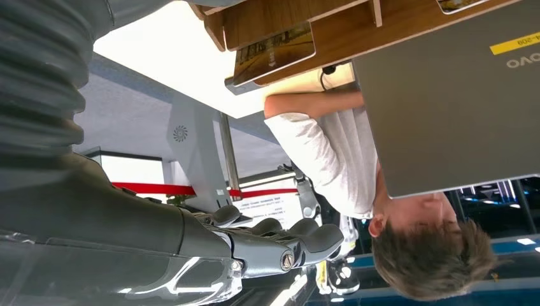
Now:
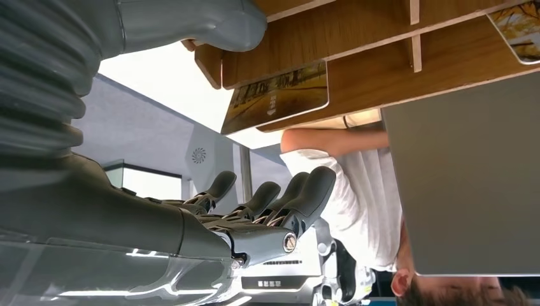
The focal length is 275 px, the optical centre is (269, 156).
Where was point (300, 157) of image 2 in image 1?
[283, 121]
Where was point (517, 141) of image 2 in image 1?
[462, 84]
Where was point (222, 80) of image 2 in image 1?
[226, 44]
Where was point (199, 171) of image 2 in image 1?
[182, 150]
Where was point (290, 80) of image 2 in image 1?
[283, 39]
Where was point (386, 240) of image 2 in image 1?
[364, 190]
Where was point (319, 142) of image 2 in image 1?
[300, 105]
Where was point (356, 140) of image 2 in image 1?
[333, 102]
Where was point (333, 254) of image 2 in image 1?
[319, 216]
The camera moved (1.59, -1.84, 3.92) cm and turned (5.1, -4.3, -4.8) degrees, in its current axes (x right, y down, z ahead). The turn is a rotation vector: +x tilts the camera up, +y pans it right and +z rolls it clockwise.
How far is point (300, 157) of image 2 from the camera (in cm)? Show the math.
Match in image 1: (283, 121)
Lens distortion: small
Corrected for the turn = (283, 121) rotated by (-5.1, 4.3, 4.8) degrees = (305, 148)
Parallax in y = 148 - 157 = -9 px, too small to triangulate
Estimated depth: about 47.5 cm
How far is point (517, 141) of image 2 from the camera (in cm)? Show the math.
Match in image 1: (462, 84)
Lens distortion: small
Corrected for the turn = (462, 84) rotated by (-5.1, 4.3, 4.8) degrees = (496, 124)
Parallax in x = 496 - 517 = -21 px
Pixels from centre = 496 - 269 = 227 px
Depth = (focal length * move right - pixels from centre * move ahead) / parallax = (275 * 1.59 - 227 * 3.92) / (-21) = (437.25 - 889.84) / (-21) = -452.59 / (-21) = 21.6 cm
